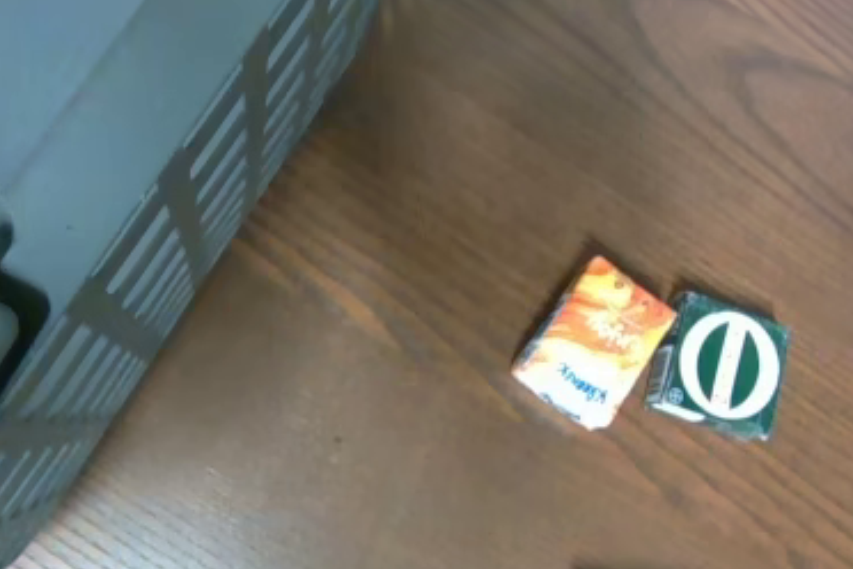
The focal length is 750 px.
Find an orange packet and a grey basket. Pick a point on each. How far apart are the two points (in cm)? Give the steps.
Orange packet: at (585, 356), depth ≈ 36.9 cm
Grey basket: at (163, 131), depth ≈ 17.8 cm
Gap across the image ≈ 15.3 cm
Depth gap = 36.9 − 17.8 = 19.1 cm
Distance = √(gap across the image² + depth gap²) = √(15.3² + 19.1²) = 24.5 cm
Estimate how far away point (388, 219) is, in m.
0.394
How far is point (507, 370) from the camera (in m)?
0.394
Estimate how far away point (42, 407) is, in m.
0.209
